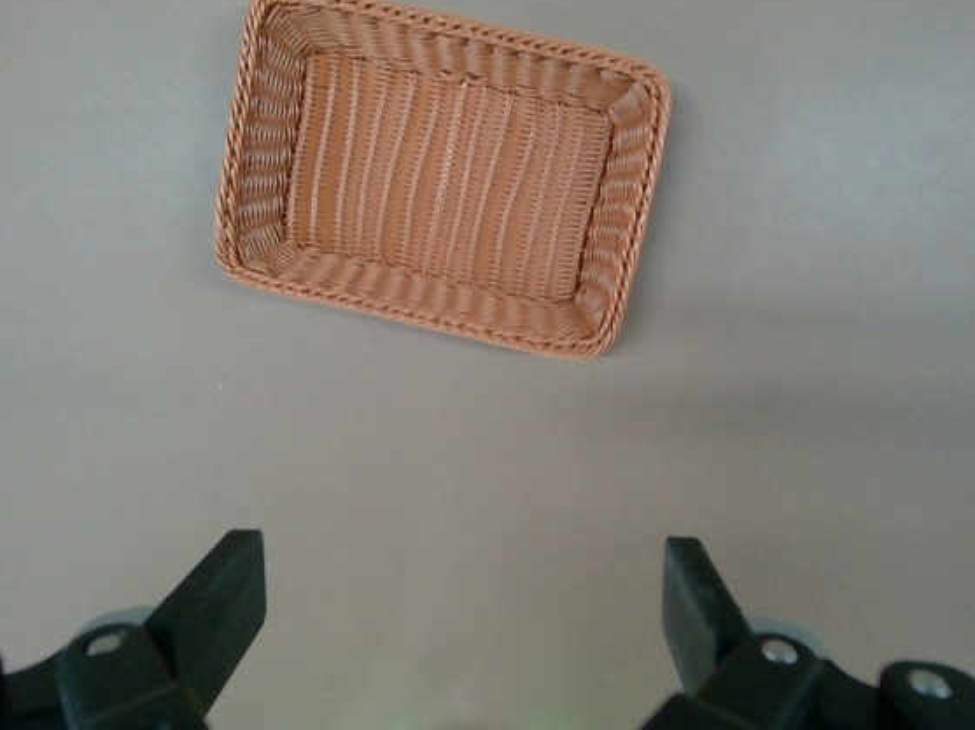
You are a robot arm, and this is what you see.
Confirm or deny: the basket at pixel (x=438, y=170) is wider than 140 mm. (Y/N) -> Y.
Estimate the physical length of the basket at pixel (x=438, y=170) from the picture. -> 34.5 cm.
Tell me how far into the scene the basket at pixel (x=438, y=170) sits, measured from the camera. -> 60.3 cm from the camera.
